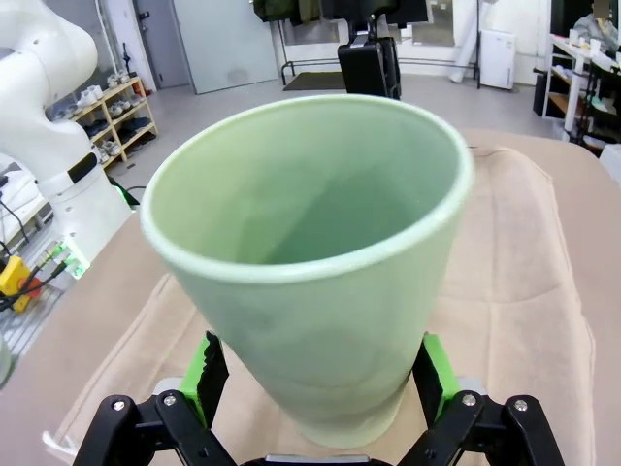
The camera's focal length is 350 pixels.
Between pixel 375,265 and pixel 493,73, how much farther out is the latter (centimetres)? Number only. 285.4
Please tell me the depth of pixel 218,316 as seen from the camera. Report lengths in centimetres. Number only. 7.3
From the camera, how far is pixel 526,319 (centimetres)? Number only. 20.7
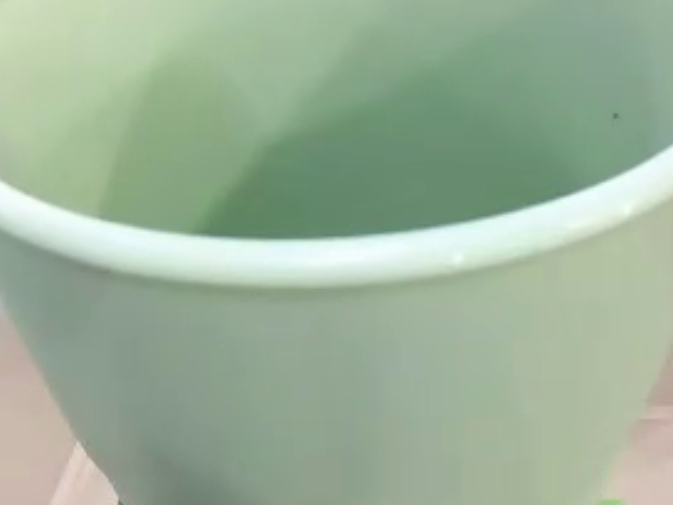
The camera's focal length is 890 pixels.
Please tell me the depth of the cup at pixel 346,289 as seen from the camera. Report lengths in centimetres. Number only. 5.4
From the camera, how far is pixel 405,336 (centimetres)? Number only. 5.8
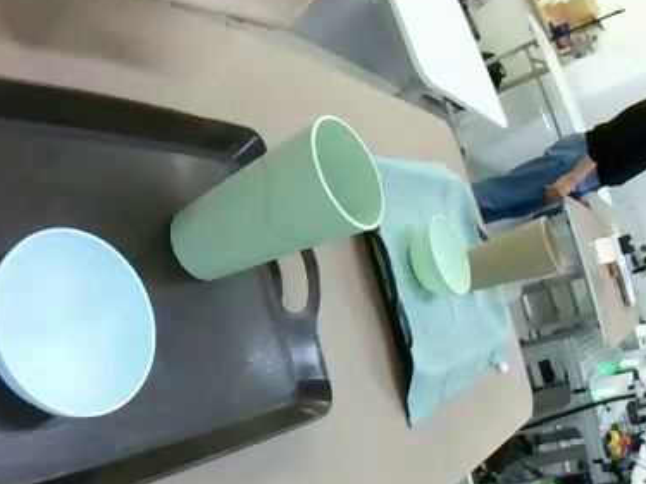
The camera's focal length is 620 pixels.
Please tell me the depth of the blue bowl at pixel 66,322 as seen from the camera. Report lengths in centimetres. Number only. 36.8
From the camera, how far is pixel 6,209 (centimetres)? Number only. 40.6
